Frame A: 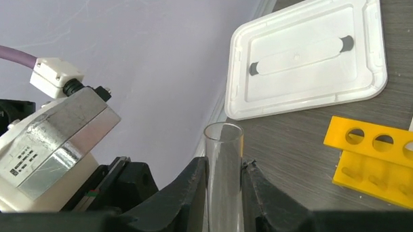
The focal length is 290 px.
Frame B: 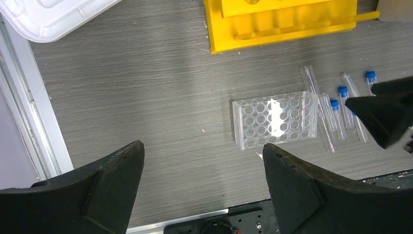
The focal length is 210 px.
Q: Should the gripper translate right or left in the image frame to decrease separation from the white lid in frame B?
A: Left
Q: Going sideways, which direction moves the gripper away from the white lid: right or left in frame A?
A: Left
